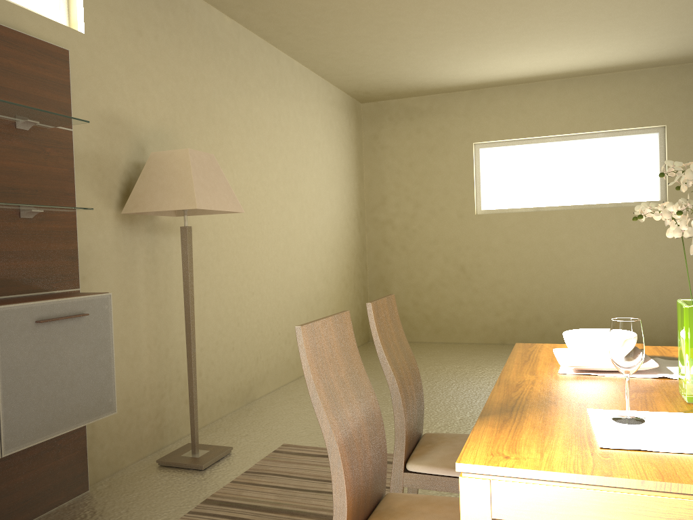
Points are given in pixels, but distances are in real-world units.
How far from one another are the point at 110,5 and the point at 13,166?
123 centimetres

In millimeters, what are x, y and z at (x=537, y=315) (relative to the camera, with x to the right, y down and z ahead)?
(2184, 632, 6880)

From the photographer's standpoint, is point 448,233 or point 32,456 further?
point 448,233

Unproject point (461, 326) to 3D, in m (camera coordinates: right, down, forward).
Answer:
(1.38, 0.80, 7.18)

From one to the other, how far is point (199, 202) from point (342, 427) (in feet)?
6.49

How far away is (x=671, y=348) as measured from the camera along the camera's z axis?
224cm

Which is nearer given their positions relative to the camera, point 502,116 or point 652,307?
point 652,307

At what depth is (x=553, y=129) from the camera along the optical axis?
6.75 metres

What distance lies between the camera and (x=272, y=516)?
2.71 metres

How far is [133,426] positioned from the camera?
3.48 metres

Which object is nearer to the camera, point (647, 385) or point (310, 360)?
point (310, 360)

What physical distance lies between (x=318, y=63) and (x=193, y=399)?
144 inches

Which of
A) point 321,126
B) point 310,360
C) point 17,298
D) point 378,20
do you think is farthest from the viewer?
point 321,126

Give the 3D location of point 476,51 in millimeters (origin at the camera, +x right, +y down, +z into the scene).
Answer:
(1213, -1954, 5617)

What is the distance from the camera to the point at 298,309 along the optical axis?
5.64 m

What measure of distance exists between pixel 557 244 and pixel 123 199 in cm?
496

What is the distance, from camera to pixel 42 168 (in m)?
2.87

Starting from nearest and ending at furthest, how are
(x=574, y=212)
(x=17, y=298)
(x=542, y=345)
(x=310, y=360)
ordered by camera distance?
(x=310, y=360) < (x=542, y=345) < (x=17, y=298) < (x=574, y=212)

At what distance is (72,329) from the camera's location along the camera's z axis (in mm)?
2579

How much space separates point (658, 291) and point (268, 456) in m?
4.87

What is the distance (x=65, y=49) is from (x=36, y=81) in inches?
11.2

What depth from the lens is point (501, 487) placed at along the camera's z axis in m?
1.13

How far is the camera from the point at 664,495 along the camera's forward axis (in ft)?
3.40
